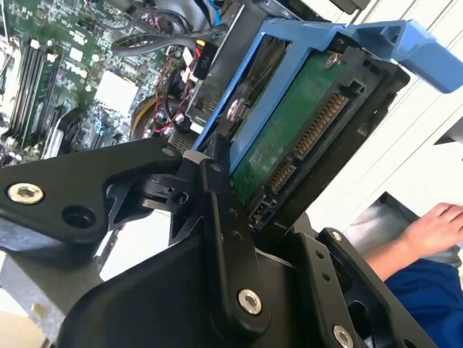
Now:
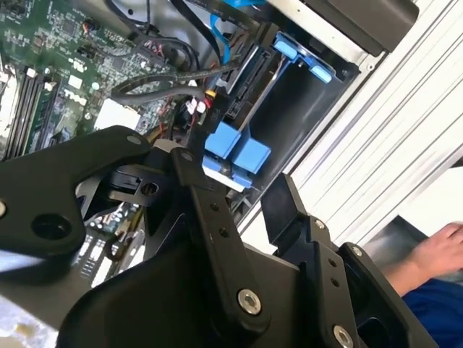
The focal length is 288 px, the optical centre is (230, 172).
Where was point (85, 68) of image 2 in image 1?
[85, 41]
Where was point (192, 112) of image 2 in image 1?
[185, 81]
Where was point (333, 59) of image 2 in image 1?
[313, 19]
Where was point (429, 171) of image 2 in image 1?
[416, 145]
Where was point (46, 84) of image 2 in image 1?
[49, 55]
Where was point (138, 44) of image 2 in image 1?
[135, 17]
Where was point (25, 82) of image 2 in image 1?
[29, 53]
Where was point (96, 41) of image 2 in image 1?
[96, 14]
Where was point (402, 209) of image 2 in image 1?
[391, 183]
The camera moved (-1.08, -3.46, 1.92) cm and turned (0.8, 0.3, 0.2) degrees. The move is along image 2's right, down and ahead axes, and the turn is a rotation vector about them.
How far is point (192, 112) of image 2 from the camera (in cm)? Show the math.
Same point in image 1: (185, 81)
Lens distortion: small
With the camera's turn undone = (185, 81) rotated by (-0.8, -0.3, -0.2) degrees = (183, 85)
Shift in y = 85 − 112 = -27 px
Pixels from centre = 85 − 172 = -87 px
Depth = (focal length × move down − pixels from centre × move ahead) ÷ shift = (288 × (-3.46) − (-87) × 1.92) ÷ (-27) = (-996.48 − (-167.04)) ÷ (-27) = -829.44 ÷ (-27) = 30.7 cm
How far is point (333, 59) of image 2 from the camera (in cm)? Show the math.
Same point in image 1: (313, 19)
Lens distortion: small
With the camera's turn undone = (313, 19) rotated by (-0.8, -0.3, -0.2) degrees = (310, 24)
Shift in y = 24 − 59 = -35 px
Pixels from centre = 24 − 172 = -148 px
Depth = (focal length × move down − pixels from centre × move ahead) ÷ shift = (288 × (-3.46) − (-148) × 1.92) ÷ (-35) = (-996.48 − (-284.16)) ÷ (-35) = -712.32 ÷ (-35) = 20.4 cm
